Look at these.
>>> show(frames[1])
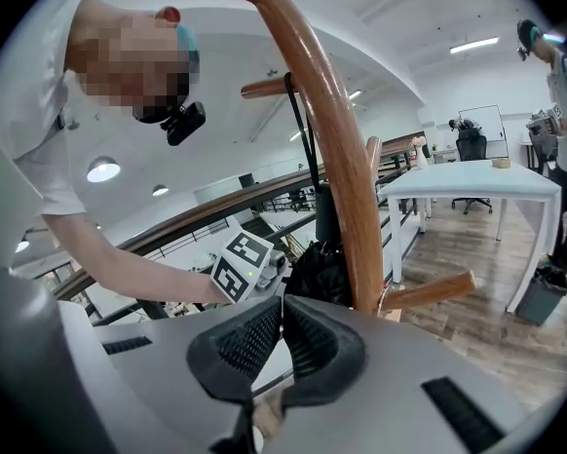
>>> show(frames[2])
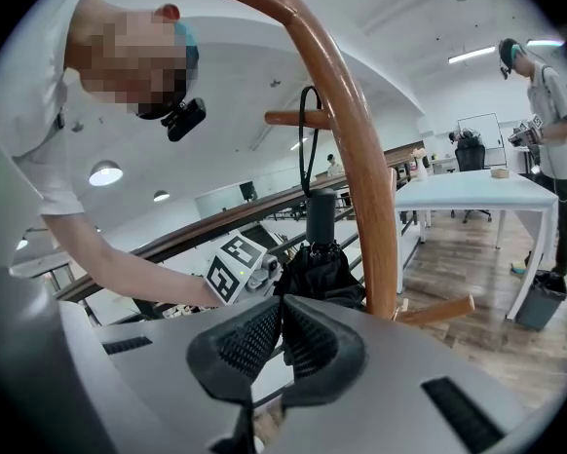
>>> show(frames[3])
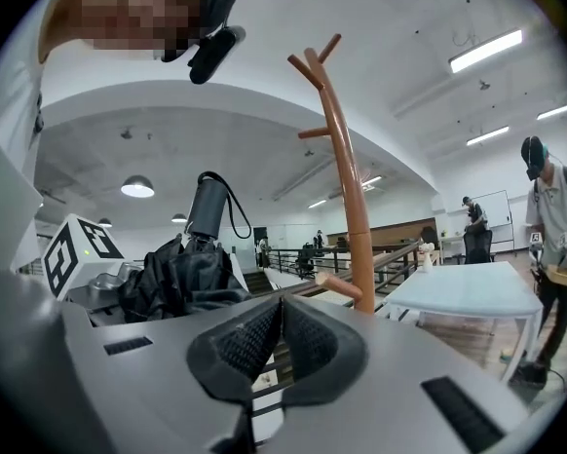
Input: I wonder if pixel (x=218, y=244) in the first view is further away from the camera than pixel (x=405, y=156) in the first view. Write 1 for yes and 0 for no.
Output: 1
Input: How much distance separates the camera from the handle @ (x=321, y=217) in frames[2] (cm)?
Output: approximately 17.4 cm
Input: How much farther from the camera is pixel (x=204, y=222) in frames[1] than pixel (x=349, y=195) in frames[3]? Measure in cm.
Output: 30.6 cm
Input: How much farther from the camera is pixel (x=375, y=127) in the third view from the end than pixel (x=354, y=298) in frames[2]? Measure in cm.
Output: 388.1 cm
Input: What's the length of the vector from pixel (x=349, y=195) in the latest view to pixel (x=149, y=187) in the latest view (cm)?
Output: approximately 278.8 cm
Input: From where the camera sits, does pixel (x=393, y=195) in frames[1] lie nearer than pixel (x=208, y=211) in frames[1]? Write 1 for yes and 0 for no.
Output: 0
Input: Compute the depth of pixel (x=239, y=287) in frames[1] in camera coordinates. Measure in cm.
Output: approximately 20.2 cm
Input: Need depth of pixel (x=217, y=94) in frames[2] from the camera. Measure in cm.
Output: approximately 236.6 cm
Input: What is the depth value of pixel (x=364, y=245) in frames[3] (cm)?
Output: approximately 21.1 cm
